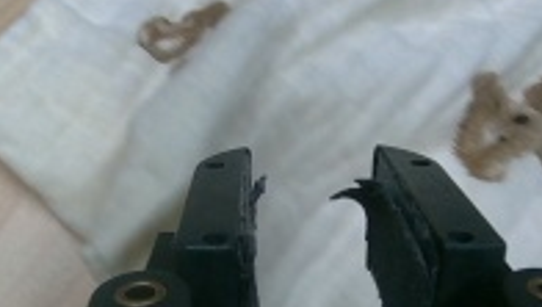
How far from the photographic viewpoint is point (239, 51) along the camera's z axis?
18.6 cm

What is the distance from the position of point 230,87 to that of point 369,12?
5.8 centimetres

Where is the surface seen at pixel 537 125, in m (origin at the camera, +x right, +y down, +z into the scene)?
(0.085, -0.009, 0.192)

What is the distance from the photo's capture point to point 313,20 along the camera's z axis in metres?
0.196

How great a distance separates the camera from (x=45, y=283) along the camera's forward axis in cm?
15.3

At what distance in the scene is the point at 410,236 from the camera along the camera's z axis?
0.087 meters

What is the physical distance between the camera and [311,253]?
6.47 inches

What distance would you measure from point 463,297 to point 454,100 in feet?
0.412

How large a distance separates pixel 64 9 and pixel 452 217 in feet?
0.503

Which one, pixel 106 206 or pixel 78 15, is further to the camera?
pixel 78 15

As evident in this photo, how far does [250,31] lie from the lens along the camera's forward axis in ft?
0.621

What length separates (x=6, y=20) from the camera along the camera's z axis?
191mm

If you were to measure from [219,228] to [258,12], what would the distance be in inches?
4.81

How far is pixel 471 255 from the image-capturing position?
7.6 centimetres

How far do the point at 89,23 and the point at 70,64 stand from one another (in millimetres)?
17

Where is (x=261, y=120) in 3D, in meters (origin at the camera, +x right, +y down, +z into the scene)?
(-0.003, -0.010, 0.181)

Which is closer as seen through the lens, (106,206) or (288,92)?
(106,206)

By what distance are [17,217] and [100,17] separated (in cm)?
7.0

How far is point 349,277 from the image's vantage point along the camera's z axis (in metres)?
0.162

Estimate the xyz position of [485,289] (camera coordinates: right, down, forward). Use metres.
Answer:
(0.028, 0.018, 0.076)
